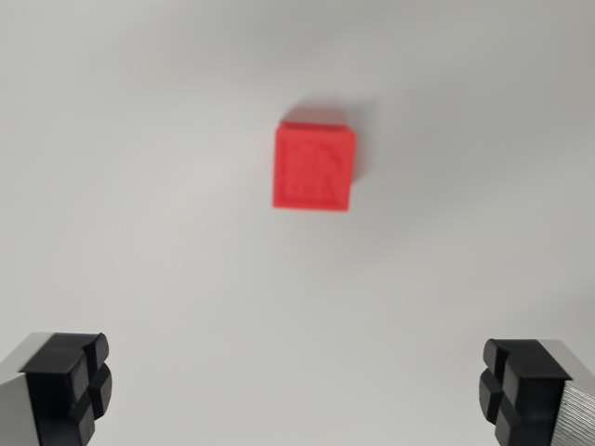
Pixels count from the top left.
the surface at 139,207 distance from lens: 15.2 in.
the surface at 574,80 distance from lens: 13.7 in.
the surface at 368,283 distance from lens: 15.8 in.
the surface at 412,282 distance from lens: 15.8 in.
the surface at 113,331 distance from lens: 16.6 in.
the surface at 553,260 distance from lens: 15.4 in.
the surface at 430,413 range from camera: 17.3 in.
